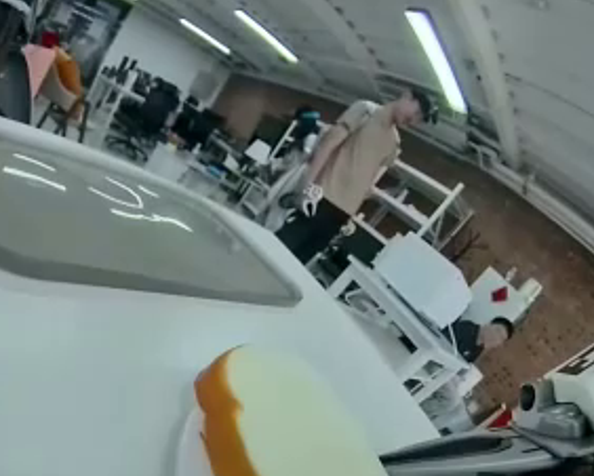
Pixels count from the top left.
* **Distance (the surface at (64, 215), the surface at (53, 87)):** 2.5 m.
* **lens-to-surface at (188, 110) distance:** 6.0 m.
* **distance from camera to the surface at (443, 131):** 4.2 m.
